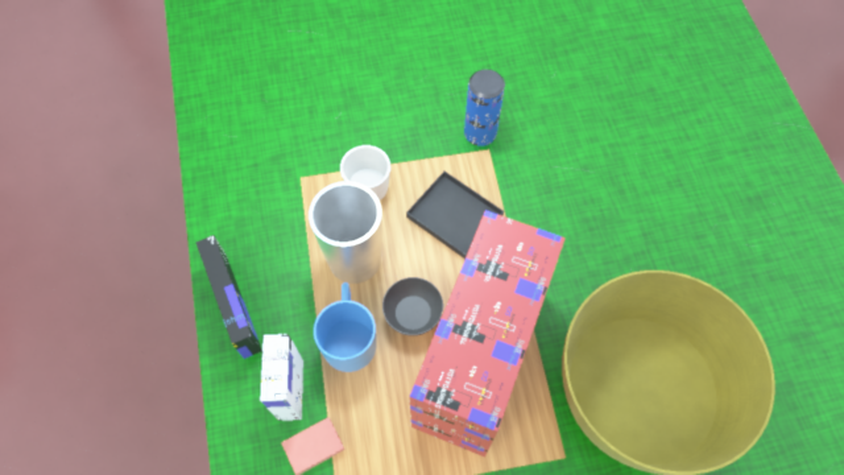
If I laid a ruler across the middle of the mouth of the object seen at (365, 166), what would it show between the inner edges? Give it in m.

0.068 metres

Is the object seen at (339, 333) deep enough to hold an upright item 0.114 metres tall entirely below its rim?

no

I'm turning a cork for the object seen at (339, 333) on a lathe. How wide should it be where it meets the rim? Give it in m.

0.076 metres

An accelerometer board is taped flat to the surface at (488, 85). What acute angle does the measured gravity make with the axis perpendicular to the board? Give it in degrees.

0°

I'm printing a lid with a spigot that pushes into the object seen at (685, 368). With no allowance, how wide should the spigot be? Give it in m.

0.247 metres

